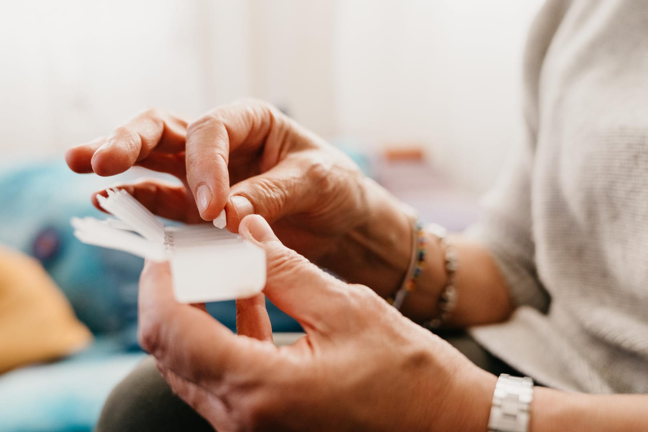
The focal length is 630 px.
How far apart, point to point, are the beaded bracelet seen at (450, 273) and the spot at (477, 283)?

My estimate is 1.4 centimeters.

Can you tell how far the beaded bracelet seen at (450, 273) is from the camera?

Roughly 28.7 centimeters.

Taking depth into account, what's the distance between the spot at (597, 40) and the spot at (623, 83)?

About 2.3 centimeters apart.

Let me know the depth of the spot at (623, 83).

About 24.1 centimeters from the camera.

What distance separates the spot at (629, 316) from the camera?

Around 22.6 centimeters.

Find the depth of the spot at (477, 283).

28.8 centimeters, roughly.

Depth estimate for the spot at (597, 40), please.

The depth is 25.3 centimeters.

